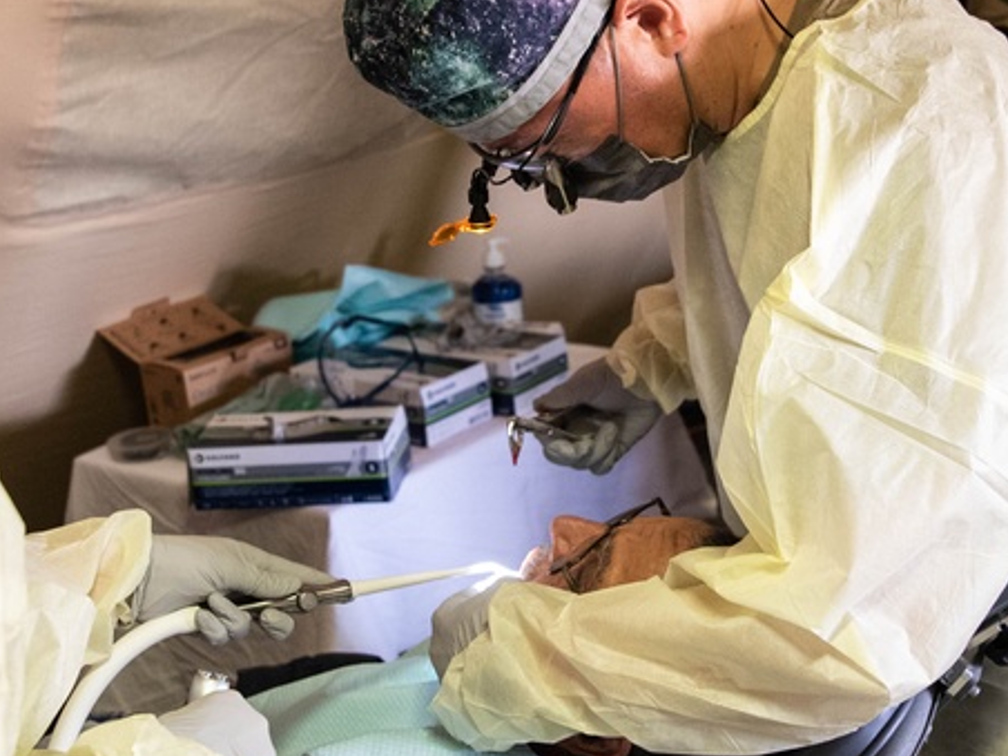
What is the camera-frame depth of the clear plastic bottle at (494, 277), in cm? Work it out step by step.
Opposite edges: (496, 237), (496, 327)
Physical size across the view ≈ 15.4 cm
Size in the image = 327 - 237 = 90 px
Focal length ≈ 1490 px
Distance from the camera = focal length · physical size / size in the image = 1490 · 15.4 / 90 = 255.0 cm
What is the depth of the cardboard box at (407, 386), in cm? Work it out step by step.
Opposite edges: (294, 373), (491, 392)
Physical size across the view ≈ 30.4 cm
Size in the image = √((491 - 294)² + (392 - 373)²) = 198 px
Distance from the camera = focal length · physical size / size in the image = 1490 · 30.4 / 198 = 228.8 cm
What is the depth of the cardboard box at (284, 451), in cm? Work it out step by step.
Opposite edges: (186, 464), (410, 454)
Physical size across the view ≈ 31.5 cm
Size in the image = √((410 - 186)² + (464 - 454)²) = 224 px
Distance from the camera = focal length · physical size / size in the image = 1490 · 31.5 / 224 = 209.5 cm
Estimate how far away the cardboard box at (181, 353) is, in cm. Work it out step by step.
Opposite edges: (144, 414), (287, 336)
Physical size across the view ≈ 27.0 cm
Size in the image = √((287 - 144)² + (414 - 336)²) = 163 px
Distance from the camera = focal length · physical size / size in the image = 1490 · 27.0 / 163 = 246.8 cm
